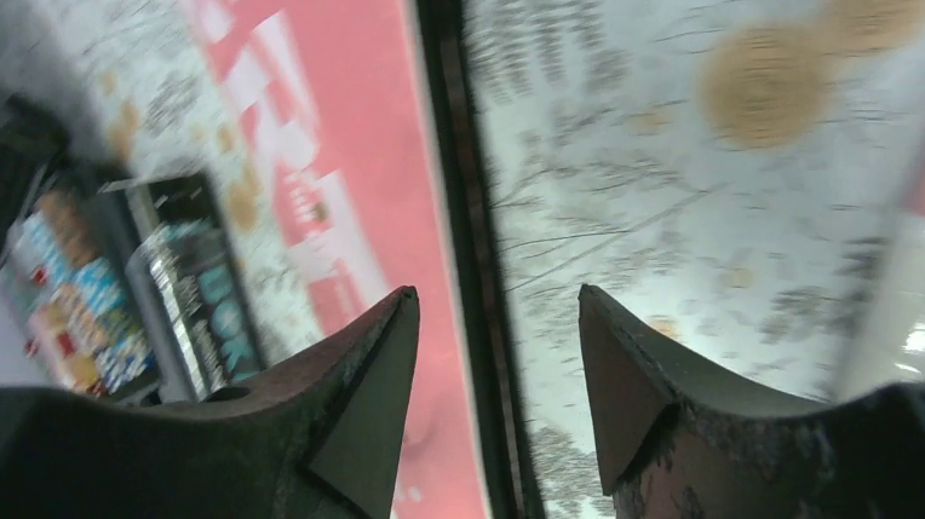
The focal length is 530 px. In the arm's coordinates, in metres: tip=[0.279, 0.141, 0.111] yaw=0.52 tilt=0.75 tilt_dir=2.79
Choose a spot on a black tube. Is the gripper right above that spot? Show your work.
Black tube: at (193, 265)
Going straight down, the gripper lands at: (624, 208)
Error right in the image ≈ -0.314 m
Error up in the image ≈ -0.079 m
Image right, in the arm's axes = (cos(yaw), sin(yaw)) = (cos(0.52), sin(0.52)) = (0.868, 0.497)
Image up, in the arm's axes = (-sin(yaw), cos(yaw)) = (-0.497, 0.868)
Move = error right × image right + error up × image up = -0.314 × (0.868, 0.497) + (-0.079) × (-0.497, 0.868) = (-0.233, -0.225) m
Goal = tip + move = (0.279, 0.141) + (-0.233, -0.225) = (0.046, -0.084) m
Distance to move = √((-0.233)² + (-0.225)²) = 0.324 m
Lined up (within 0.02 m)? 0.324 ≥ 0.02, so no
